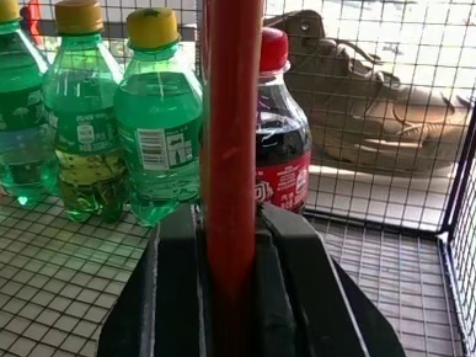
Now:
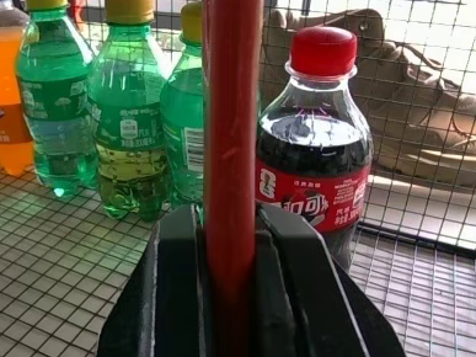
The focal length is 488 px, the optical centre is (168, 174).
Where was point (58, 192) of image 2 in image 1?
[22, 200]
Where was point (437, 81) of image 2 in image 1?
[376, 74]
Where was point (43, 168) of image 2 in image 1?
[6, 177]
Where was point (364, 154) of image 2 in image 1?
[303, 143]
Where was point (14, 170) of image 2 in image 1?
out of view
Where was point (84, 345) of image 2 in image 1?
[53, 342]
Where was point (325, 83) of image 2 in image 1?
[262, 79]
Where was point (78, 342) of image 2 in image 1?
[47, 340]
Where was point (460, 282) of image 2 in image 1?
[404, 259]
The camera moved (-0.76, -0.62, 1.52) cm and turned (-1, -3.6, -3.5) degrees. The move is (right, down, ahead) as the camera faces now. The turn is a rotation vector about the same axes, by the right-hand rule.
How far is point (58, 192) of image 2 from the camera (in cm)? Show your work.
In image 1: (22, 200)
Lens distortion: small
Without the rotation = (22, 200) rotated by (1, 3.6, 3.5) degrees = (54, 183)
Shift in y = 183 - 192 = -9 px, too small to triangulate
Depth: about 38.7 cm
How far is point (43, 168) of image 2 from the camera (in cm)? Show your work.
In image 1: (6, 177)
Lens distortion: small
Without the rotation = (6, 177) rotated by (1, 3.6, 3.5) degrees = (40, 160)
Shift in y = 160 - 168 = -8 px, too small to triangulate
Depth: about 37.5 cm
